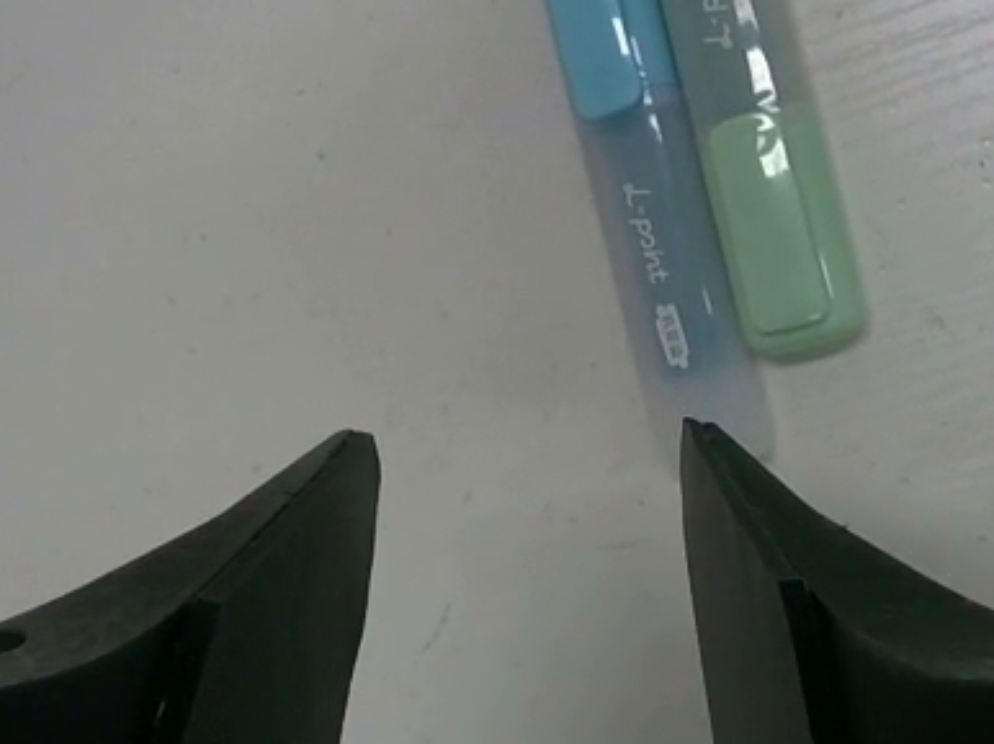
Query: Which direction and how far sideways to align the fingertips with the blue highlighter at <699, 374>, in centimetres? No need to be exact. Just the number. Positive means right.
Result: 3
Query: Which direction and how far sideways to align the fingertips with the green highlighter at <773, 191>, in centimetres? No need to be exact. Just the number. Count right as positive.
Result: 4
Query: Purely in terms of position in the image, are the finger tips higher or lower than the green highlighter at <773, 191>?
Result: lower
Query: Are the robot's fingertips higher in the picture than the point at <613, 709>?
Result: yes
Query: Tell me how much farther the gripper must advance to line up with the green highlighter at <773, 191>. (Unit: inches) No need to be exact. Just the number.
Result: 2
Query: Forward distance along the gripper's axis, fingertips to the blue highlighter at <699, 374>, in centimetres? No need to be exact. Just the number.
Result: 4
